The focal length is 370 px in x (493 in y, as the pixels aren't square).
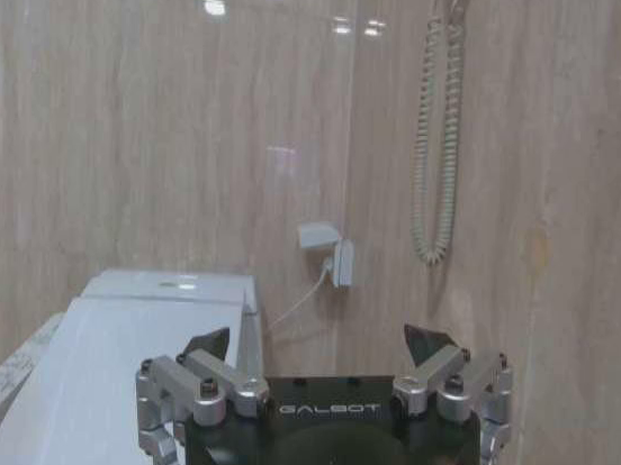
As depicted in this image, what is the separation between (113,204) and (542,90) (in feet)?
3.489

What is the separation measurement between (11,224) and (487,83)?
1.215 metres

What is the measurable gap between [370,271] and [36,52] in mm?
1030

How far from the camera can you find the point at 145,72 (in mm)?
1029

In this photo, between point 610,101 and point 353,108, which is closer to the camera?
point 610,101

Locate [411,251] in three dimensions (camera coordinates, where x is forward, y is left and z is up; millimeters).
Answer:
(592, -164, -22)

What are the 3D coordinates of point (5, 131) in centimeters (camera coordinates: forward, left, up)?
(100.2, 86.2, 21.3)

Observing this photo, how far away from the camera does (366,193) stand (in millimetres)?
879

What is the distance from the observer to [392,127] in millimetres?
727

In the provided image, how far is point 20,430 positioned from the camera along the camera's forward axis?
515 mm

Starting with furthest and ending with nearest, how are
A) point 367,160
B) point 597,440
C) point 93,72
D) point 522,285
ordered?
1. point 93,72
2. point 367,160
3. point 522,285
4. point 597,440

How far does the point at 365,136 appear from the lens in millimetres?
922

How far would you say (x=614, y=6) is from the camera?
0.883 ft

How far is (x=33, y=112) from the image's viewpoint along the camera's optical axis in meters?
1.007

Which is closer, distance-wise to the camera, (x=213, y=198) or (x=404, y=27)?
(x=404, y=27)

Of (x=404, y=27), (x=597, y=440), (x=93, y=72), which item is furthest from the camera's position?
(x=93, y=72)

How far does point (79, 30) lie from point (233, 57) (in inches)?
17.19

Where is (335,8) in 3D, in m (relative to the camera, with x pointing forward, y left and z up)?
(1.081, -0.077, 0.505)

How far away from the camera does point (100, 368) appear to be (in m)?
0.616

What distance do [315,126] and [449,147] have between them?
0.662 meters

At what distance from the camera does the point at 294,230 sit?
1100mm

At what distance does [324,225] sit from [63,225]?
75.3cm
